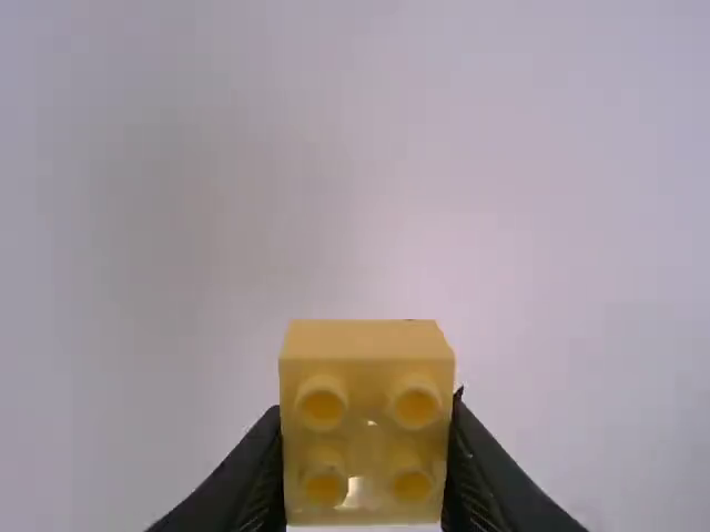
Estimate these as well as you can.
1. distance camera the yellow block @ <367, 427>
8.2 cm
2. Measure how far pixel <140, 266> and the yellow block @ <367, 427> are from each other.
17.6 cm
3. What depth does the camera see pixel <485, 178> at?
22.5 cm
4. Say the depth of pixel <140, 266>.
21.4 cm
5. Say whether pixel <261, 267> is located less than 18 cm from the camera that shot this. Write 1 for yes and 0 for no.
0
